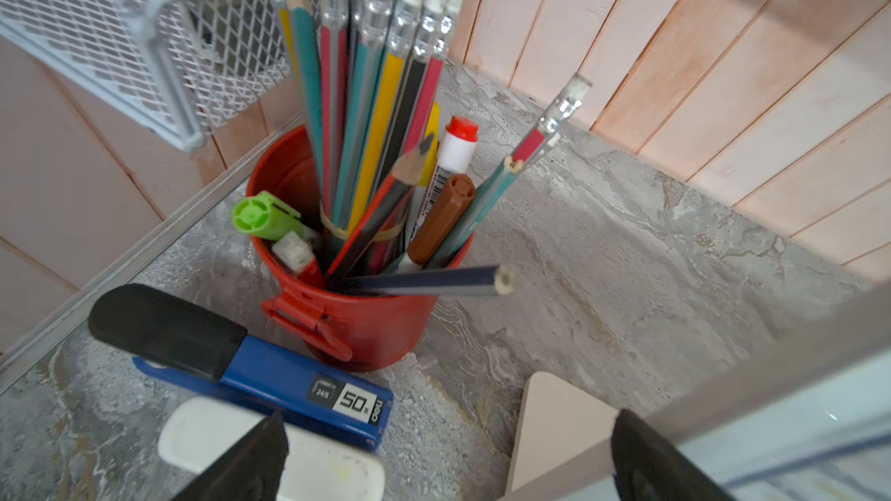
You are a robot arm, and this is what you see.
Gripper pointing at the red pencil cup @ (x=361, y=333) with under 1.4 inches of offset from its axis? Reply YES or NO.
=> NO
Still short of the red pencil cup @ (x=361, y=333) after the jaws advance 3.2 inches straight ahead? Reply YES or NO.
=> NO
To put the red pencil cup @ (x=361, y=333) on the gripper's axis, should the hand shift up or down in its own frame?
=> down
